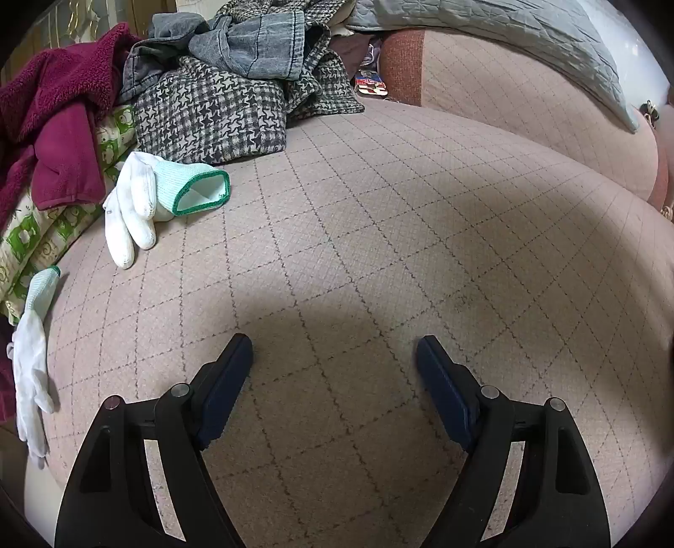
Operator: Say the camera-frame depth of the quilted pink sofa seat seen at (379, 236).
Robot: ~16.3 cm
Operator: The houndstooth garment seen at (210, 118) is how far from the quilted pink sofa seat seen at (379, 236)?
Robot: ~23.7 cm
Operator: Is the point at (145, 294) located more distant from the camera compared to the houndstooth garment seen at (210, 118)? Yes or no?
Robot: no
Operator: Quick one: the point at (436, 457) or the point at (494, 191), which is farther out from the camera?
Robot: the point at (494, 191)
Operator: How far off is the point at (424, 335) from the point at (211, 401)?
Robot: ~9.7 cm
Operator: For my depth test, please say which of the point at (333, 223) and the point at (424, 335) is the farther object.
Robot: the point at (333, 223)
